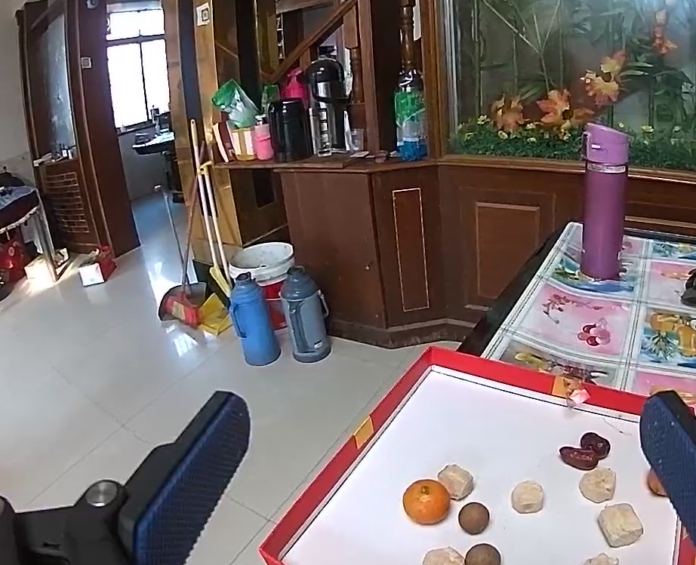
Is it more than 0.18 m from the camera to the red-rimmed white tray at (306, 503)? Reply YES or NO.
YES
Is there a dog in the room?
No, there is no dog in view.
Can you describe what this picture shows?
A gripper is held over a red-edged white tray of small food items, in a tiled room with wooden cabinets, flasks and a table with a patterned cover.
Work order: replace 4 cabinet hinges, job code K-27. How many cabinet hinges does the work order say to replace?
4 hinges
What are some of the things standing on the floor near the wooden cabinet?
Two flasks, a bucket, a broom and a dustpan.
